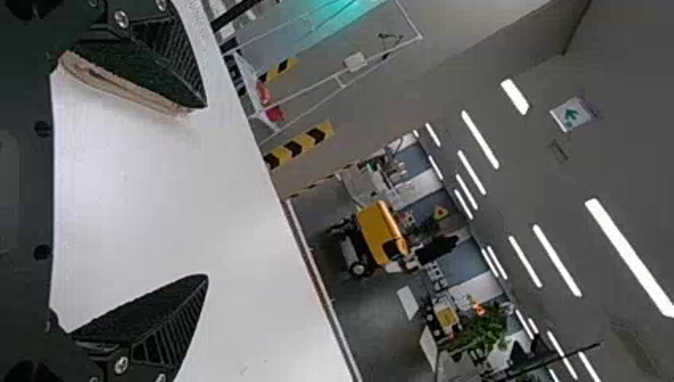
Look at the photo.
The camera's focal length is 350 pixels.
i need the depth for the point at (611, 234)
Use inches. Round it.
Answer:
136 in
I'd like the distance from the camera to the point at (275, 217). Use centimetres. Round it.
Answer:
71 cm
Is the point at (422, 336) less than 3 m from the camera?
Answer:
no
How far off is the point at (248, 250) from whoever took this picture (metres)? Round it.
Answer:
0.55 m
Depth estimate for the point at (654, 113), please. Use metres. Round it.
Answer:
2.27 m
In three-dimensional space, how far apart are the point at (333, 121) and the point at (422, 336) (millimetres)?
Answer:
5602 mm
